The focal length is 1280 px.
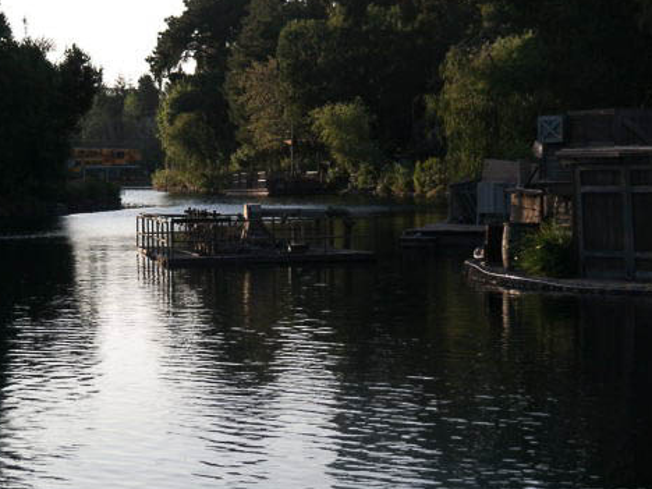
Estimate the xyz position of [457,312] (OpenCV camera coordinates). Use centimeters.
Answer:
(306, 159, 2989)

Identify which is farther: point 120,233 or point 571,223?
point 120,233

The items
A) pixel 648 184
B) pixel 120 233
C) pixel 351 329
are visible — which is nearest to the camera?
pixel 351 329

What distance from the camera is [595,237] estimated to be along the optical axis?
114ft

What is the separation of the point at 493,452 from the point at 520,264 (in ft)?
74.9

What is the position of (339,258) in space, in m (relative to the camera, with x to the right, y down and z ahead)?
(0.48, 0.50, 46.45)

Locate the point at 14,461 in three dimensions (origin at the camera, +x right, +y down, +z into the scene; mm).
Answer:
(-3666, 2559, 15035)

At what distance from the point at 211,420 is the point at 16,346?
29.5 feet

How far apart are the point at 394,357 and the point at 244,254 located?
82.1ft

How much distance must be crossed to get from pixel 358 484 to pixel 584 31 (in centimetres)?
4631

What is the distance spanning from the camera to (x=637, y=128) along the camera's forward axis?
39512 millimetres

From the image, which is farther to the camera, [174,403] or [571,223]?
[571,223]

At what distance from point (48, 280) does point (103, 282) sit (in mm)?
2219

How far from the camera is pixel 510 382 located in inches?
787

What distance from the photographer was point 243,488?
13.7 m

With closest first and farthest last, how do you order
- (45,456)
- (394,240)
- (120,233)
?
(45,456) < (394,240) < (120,233)

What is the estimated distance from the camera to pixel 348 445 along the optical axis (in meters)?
15.6

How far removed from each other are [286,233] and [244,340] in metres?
42.9

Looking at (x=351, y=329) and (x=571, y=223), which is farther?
(x=571, y=223)

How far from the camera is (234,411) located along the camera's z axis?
1780cm

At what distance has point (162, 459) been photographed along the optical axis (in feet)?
49.4

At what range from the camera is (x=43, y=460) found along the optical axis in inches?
595

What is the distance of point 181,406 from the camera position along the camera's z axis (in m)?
18.3
